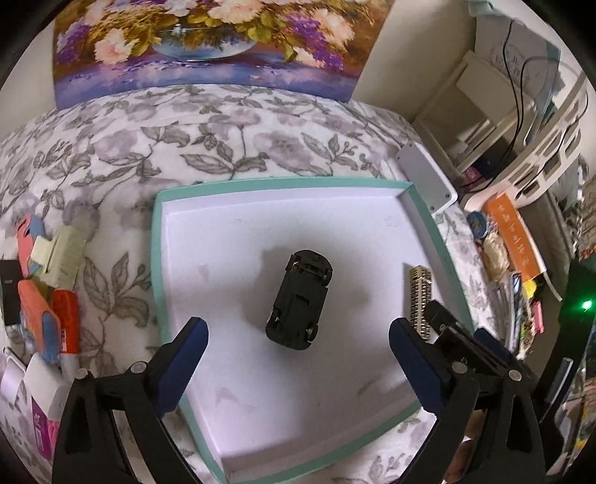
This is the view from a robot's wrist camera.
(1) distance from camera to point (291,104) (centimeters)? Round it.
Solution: I'd say 30 centimeters.
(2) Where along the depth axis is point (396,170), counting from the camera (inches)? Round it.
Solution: Point (396,170) sits about 12 inches away.
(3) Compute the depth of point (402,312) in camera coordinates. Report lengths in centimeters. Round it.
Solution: 21 centimeters.
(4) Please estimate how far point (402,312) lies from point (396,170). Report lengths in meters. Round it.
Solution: About 0.22 meters apart.
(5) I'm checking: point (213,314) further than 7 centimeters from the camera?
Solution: yes
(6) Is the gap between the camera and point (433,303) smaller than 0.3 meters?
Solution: yes
